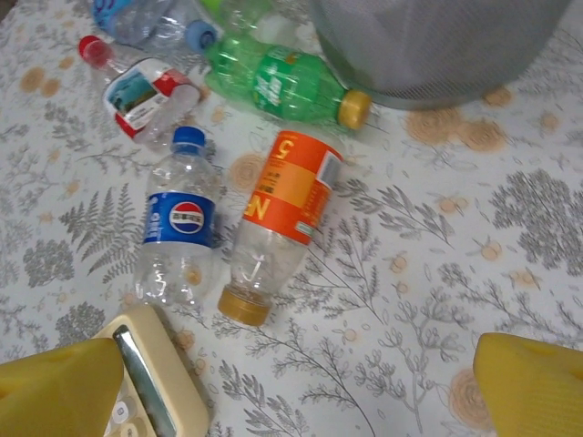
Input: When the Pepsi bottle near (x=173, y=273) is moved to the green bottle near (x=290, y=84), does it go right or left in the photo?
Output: right
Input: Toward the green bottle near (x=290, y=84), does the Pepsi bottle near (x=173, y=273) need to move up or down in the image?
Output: up
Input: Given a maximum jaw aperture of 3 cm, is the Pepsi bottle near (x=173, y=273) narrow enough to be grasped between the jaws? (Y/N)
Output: N
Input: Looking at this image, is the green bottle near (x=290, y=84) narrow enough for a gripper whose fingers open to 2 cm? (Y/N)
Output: N
